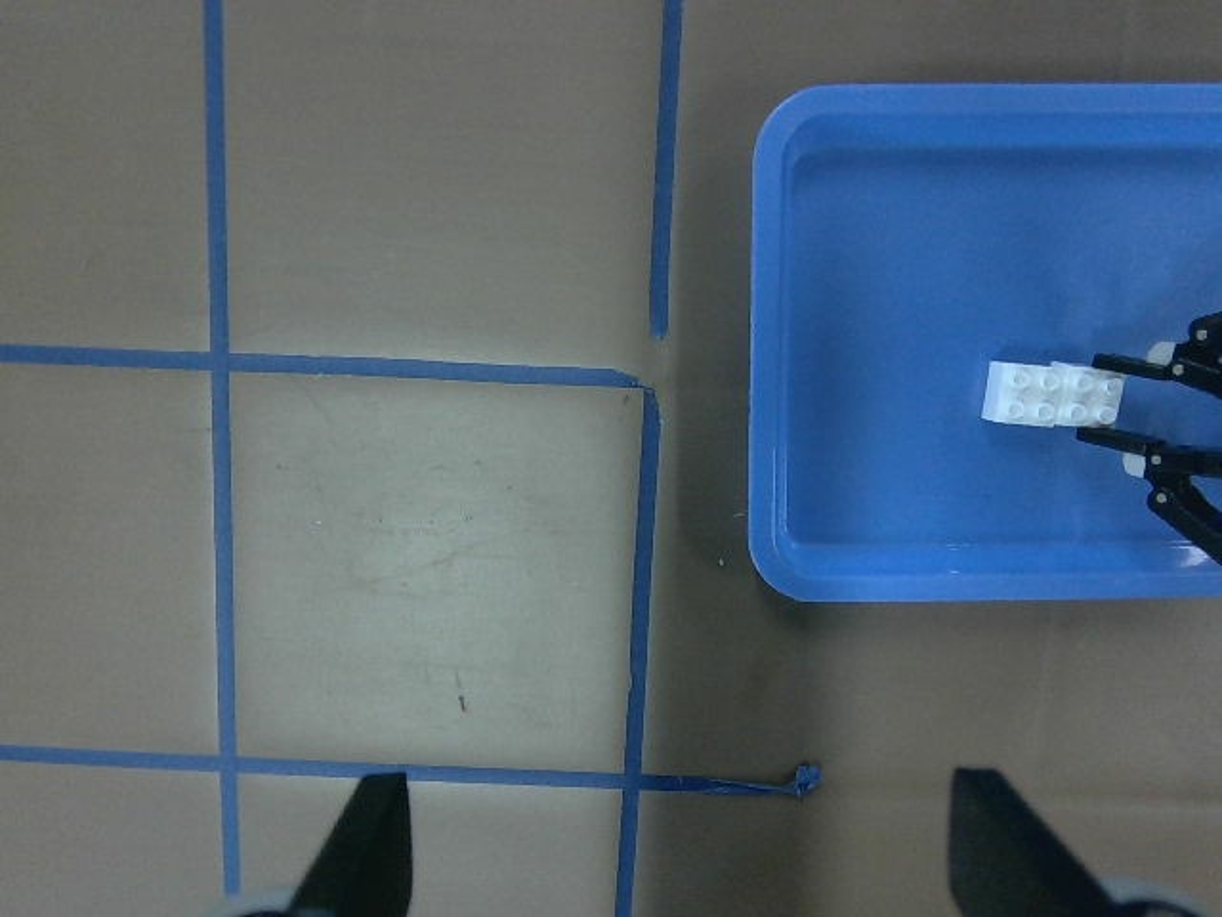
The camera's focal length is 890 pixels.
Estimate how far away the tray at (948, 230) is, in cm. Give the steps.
Physical span ≈ 26.4 cm
Edge pixels: (985, 86), (985, 598)
Span in pixels = 598 - 86 = 512 px
Depth = focal length * physical span / span in pixels = 890 * 26.4 / 512 = 45.9 cm
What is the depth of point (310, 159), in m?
0.475
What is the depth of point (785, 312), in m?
0.484
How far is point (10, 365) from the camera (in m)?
0.492
